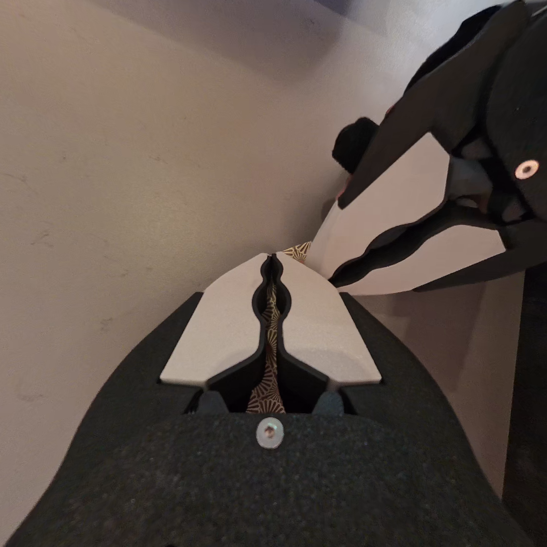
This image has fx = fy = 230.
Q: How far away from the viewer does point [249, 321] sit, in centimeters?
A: 8.1
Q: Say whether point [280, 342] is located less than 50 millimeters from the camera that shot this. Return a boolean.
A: false
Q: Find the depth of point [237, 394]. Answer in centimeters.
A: 7.1
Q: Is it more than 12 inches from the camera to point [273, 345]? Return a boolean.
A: false
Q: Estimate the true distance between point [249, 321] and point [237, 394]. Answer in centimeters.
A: 2.3
